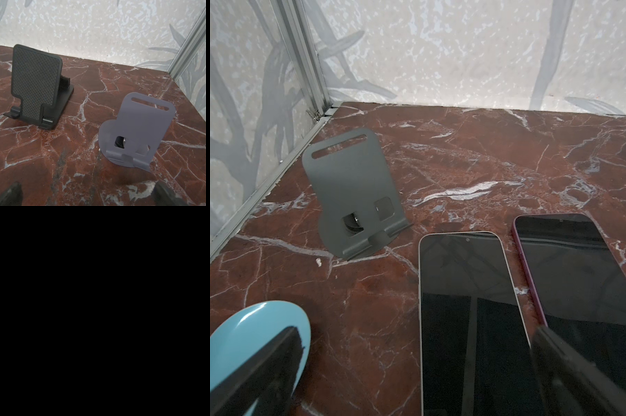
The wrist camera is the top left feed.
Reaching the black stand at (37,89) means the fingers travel 7 cm left, 3 cm up and 12 cm forward.
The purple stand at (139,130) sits 10 cm from the gripper's fingertips.
